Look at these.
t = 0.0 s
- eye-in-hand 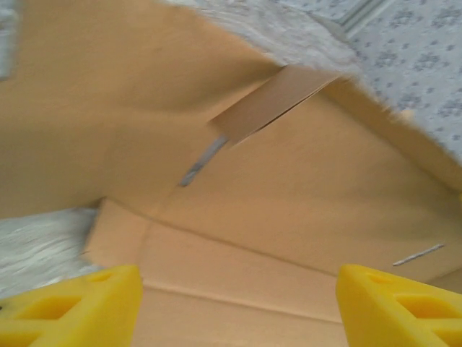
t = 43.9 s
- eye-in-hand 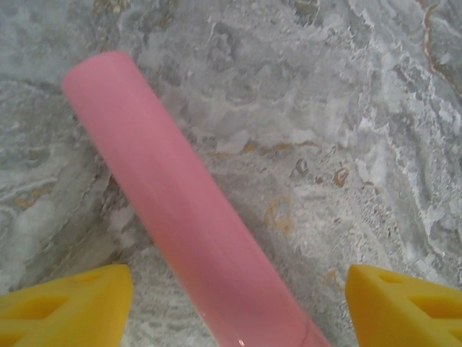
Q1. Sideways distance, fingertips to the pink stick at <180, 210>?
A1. 1.7 cm left

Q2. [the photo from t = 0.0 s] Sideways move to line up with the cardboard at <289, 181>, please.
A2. 4.0 cm right

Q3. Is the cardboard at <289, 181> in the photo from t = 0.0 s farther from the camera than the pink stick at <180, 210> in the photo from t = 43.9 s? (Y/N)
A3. Y

